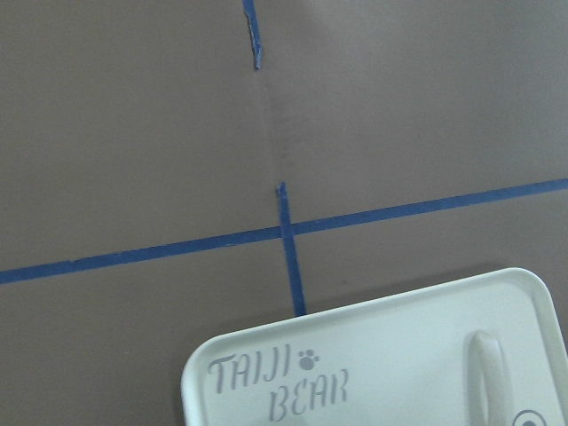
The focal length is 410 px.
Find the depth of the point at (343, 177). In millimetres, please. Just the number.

358

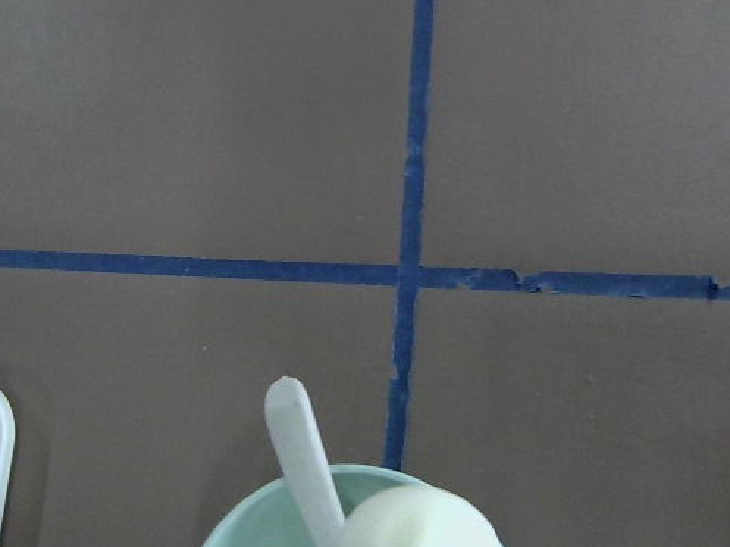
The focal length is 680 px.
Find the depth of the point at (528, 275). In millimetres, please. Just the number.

302

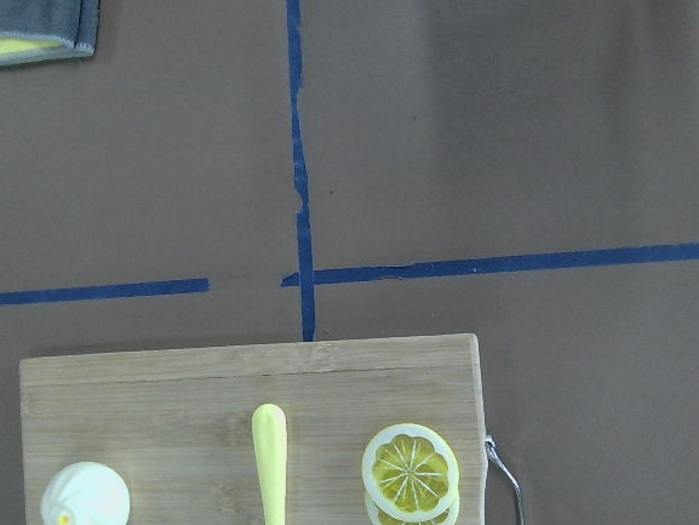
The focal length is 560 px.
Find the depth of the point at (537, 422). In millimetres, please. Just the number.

348

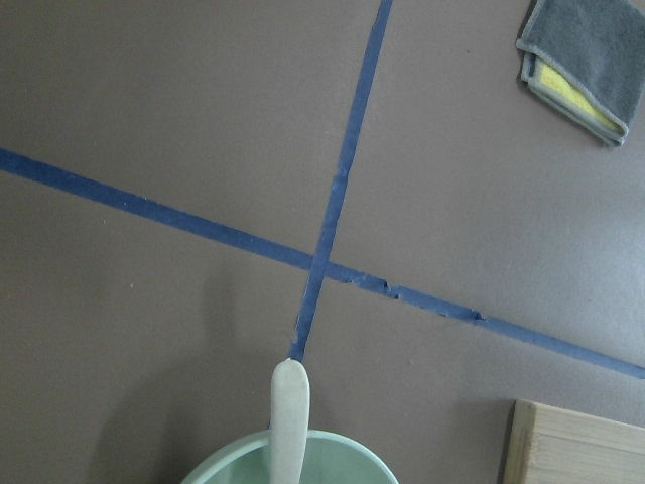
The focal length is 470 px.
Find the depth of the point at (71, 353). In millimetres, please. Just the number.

230

